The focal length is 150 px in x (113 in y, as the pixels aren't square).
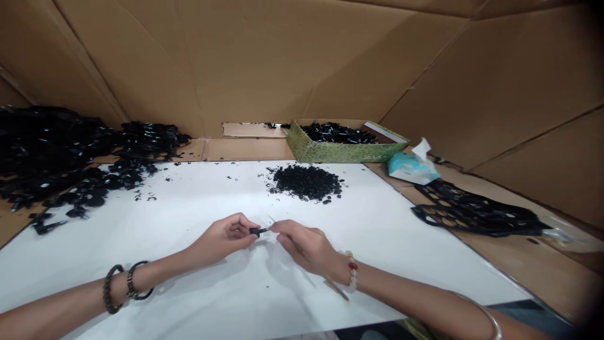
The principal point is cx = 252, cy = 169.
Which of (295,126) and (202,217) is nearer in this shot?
(202,217)

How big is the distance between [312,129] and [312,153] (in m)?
0.152

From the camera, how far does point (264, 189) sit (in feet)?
1.253

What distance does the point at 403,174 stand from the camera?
0.423 m

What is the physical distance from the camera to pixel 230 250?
8.43 inches

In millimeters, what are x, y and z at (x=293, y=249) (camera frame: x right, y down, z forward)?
(59, 151, 212)

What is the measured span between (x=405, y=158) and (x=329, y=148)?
0.247 meters

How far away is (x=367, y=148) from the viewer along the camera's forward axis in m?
0.432

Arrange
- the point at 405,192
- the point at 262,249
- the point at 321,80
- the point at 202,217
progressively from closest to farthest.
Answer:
1. the point at 262,249
2. the point at 202,217
3. the point at 405,192
4. the point at 321,80

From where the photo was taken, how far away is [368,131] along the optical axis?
1.833 feet

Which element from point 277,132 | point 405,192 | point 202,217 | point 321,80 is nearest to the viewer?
point 202,217

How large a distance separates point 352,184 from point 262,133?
0.417 metres

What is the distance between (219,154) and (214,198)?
0.683ft

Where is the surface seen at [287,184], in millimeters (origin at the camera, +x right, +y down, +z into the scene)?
(95, 53, 392)

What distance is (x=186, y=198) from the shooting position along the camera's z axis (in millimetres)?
350

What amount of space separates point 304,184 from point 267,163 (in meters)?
0.149

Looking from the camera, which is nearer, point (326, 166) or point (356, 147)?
point (356, 147)

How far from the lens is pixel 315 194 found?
369mm

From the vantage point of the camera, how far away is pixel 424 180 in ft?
1.348

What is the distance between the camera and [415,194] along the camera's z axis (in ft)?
1.319

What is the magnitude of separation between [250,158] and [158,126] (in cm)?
33.1

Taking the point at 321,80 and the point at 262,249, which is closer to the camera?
the point at 262,249

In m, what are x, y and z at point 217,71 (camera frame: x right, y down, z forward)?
(-0.095, -0.356, 0.410)
